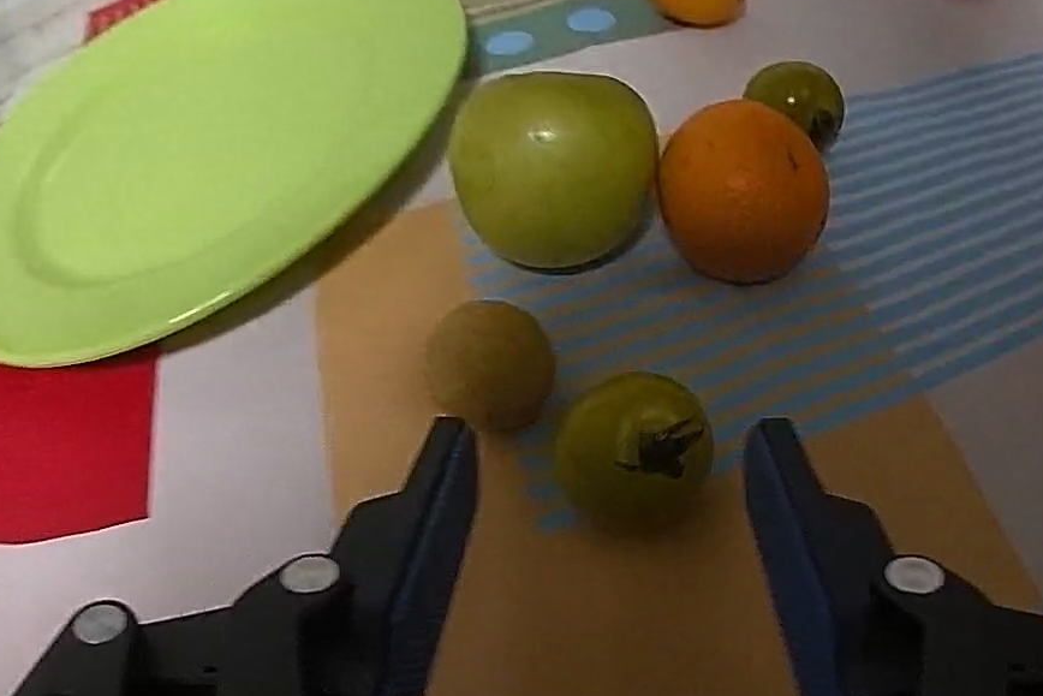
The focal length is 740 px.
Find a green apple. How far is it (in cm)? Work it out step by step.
Location: (555, 155)
Edges: (452, 171), (655, 171)
Size in pixels = 655 − 452 = 203 px
Physical size ≈ 4.5 cm
Depth = focal length × physical size ÷ size in pixels = 740 × 4.5 ÷ 203 = 16.4 cm
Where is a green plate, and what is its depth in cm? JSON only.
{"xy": [214, 134], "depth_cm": 23.5}
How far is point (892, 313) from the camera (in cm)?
16.6
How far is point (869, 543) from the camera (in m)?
0.083
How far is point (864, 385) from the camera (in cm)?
15.4
